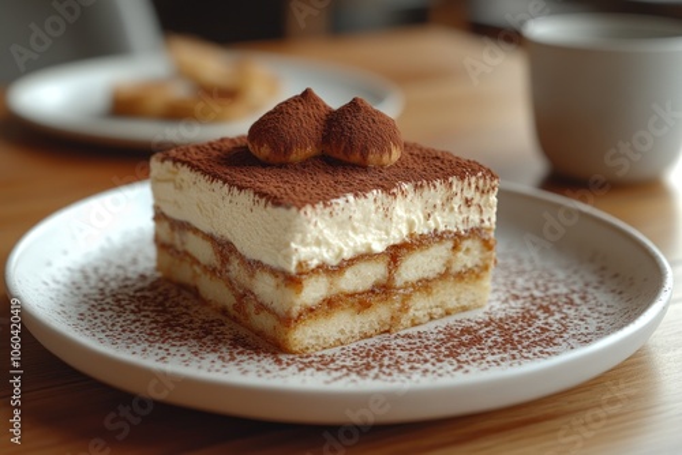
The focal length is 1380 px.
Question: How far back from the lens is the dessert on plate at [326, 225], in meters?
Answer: 0.405 meters

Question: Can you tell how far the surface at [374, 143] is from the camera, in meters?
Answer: 0.426 meters

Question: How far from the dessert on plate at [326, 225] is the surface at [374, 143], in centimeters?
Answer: 3.6 centimeters

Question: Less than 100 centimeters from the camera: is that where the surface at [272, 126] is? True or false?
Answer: true

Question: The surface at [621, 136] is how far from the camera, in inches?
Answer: 21.7 inches

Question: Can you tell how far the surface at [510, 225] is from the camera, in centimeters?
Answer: 50.8 centimeters

